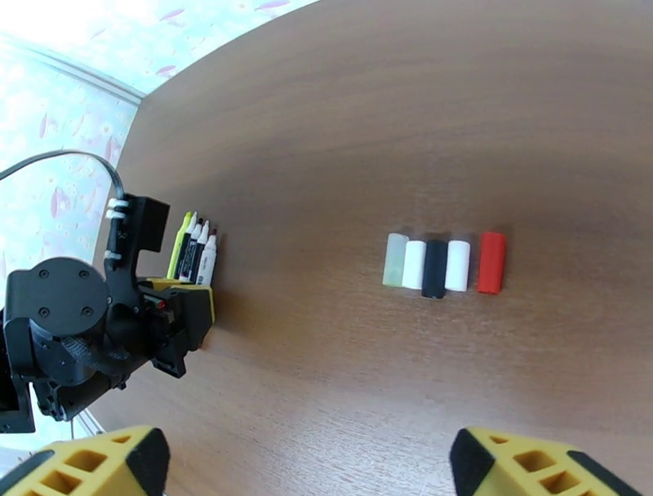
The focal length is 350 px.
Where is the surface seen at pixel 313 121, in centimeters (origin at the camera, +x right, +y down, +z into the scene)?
(-0.5, -15.0, 32.0)

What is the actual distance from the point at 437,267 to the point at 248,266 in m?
0.185

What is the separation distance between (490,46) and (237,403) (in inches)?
16.20

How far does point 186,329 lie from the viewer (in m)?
0.284

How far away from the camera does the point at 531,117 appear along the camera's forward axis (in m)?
0.201

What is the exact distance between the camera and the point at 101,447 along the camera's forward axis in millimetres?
67

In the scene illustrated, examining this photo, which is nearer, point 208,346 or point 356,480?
point 356,480

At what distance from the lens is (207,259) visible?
34.5 cm

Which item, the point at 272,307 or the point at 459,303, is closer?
the point at 459,303

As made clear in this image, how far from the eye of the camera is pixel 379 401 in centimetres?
23.4

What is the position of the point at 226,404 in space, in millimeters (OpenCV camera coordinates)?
(-92, 131, 316)

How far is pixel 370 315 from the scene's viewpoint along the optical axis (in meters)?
0.252

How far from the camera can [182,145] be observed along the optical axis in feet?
1.535

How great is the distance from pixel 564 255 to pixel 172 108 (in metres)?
0.621

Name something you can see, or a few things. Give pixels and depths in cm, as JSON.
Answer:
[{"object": "red cap", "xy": [490, 261], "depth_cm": 19.6}]

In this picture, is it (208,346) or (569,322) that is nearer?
(569,322)

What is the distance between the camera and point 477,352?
0.203 metres

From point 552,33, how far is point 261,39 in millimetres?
402
